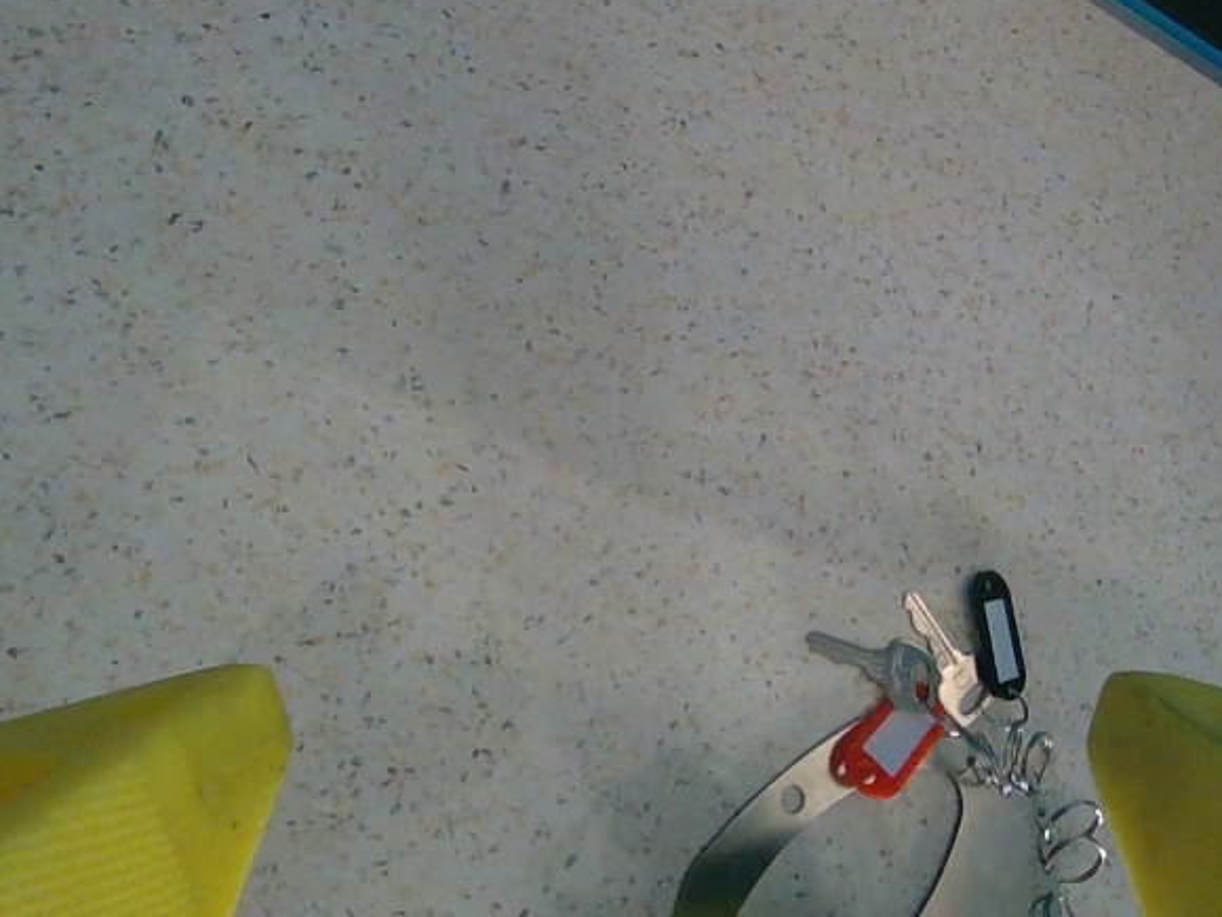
Imagine wiping the image blank with a sideways stroke beginning at the right border. Does the red-tagged key near (873, 759) vanish ahead of the centre point? Answer: yes
Which edge of the photo, left or right, is the black-tagged key near (999, 658) farther from? Answer: left
If the image were mistakenly rotated 180 degrees, which side of centre would the red-tagged key near (873, 759) land on, right or left? Answer: left
